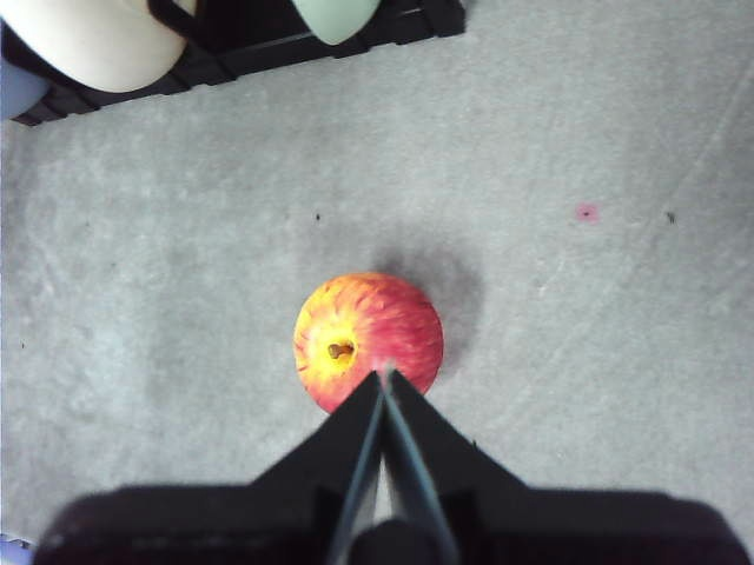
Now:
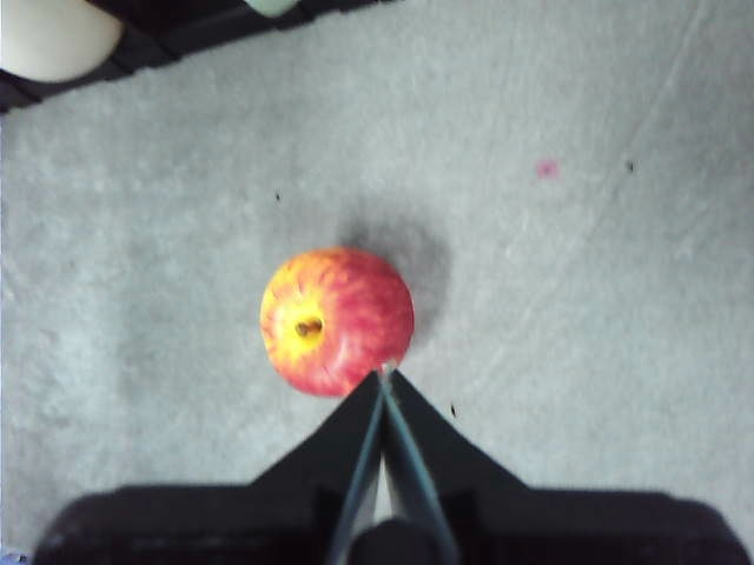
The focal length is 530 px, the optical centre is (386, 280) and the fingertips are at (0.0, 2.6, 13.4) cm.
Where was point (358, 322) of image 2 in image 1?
[390, 348]
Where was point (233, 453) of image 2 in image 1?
[252, 464]
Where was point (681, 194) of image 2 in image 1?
[721, 250]
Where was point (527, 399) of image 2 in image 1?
[550, 442]
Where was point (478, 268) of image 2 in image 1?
[511, 305]
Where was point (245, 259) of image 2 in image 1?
[281, 275]
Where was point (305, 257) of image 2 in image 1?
[343, 280]
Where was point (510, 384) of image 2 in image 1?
[535, 424]
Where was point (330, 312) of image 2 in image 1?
[363, 336]
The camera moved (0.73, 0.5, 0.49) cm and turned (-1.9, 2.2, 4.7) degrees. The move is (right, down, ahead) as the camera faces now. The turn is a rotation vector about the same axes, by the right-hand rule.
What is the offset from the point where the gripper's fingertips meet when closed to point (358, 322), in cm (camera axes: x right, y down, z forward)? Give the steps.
In image 1: (390, 348)
Lens distortion: small
Without the rotation = (390, 348) rotated by (1.9, -2.2, -4.7) degrees = (375, 331)
Disparity in x = 375 − 358 = 17 px
Pixels from centre = 375 − 386 = -11 px
Depth = (focal length × move right − pixels from centre × move ahead) ÷ disparity = (530 × 0.73 − (-11) × 0.49) ÷ 17 = (386.9 − (-5.39)) ÷ 17 = 392.29 ÷ 17 = 23.1 cm
Right of the camera = (x − centre x) × depth ÷ focal length = (358 − 386) × 23.1 ÷ 530 = -1.2 cm
Down from the camera = (y − centre y) × depth ÷ focal length = (322 − 280) × 23.1 ÷ 530 = 1.8 cm
From the fingertips = (right, down, depth) − fingertips = (-1.2, 1.8, 23.1) − (0.0, 2.6, 13.4) = (-1.2, -0.8, 9.7) cm
Is that point where the fingertips would close? no
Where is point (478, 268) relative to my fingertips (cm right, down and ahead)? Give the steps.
In image 1: (511, 305)
Lens distortion: small, but the point shifts too little to triangulate reliably
Estimated depth ≈ 28.1 cm
Right of the camera = (x − centre x) × depth ÷ focal length = (478 − 386) × 28.1 ÷ 530 = 4.9 cm
Down from the camera = (y − centre y) × depth ÷ focal length = (268 − 280) × 28.1 ÷ 530 = -0.6 cm
From the fingertips = (right, down, depth) − fingertips = (4.9, -0.6, 28.1) − (0.0, 2.6, 13.4) = (4.9, -3.2, 14.7) cm
Is that point where the fingertips would close? no
